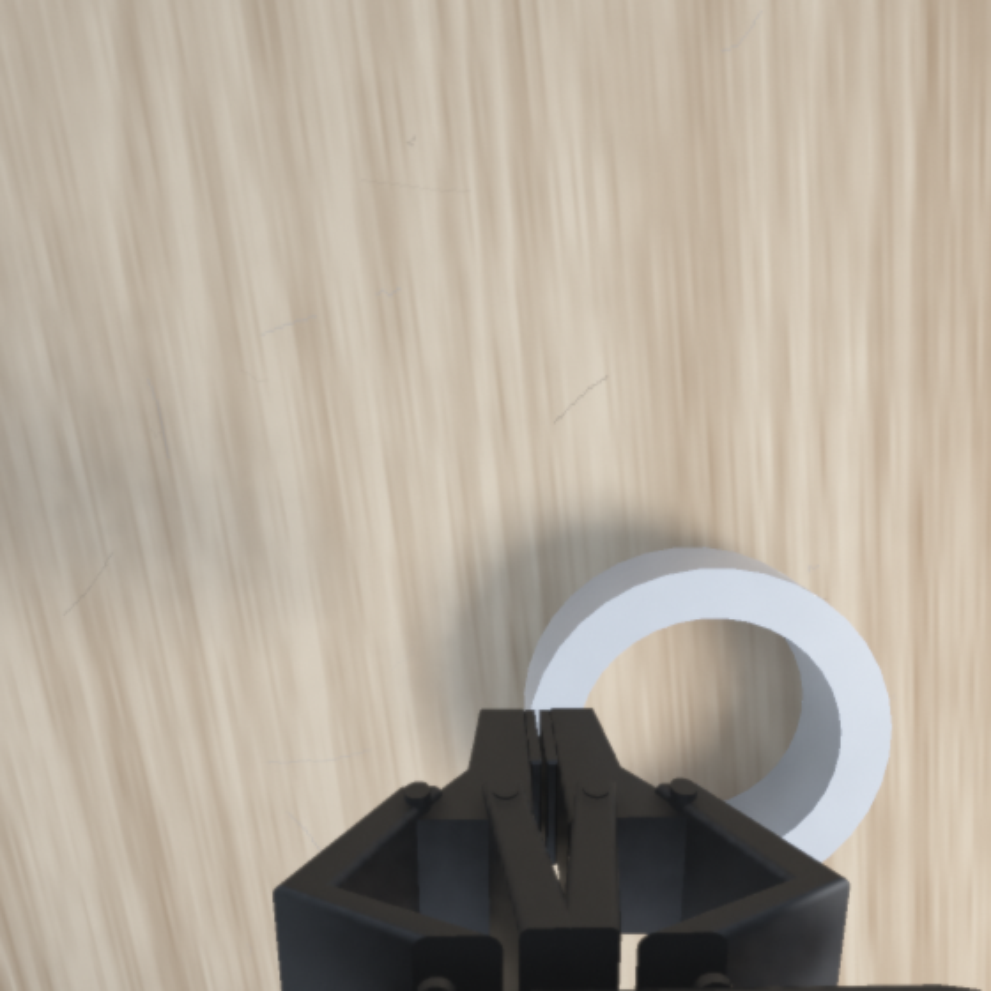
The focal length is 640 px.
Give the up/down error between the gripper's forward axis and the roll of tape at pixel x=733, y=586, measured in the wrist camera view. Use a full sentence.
The end-effector-frame vertical offset from the gripper line to the roll of tape at pixel x=733, y=586 comes out to 2.5 centimeters up.

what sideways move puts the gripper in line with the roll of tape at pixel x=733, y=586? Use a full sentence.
For the fingers to line up with the roll of tape at pixel x=733, y=586, the hand should shift 5.7 centimeters to the right.

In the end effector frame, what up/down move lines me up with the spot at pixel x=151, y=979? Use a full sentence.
On the wrist cam picture, the spot at pixel x=151, y=979 is away from where the fingers aim, vertically, by 12.8 centimeters down.

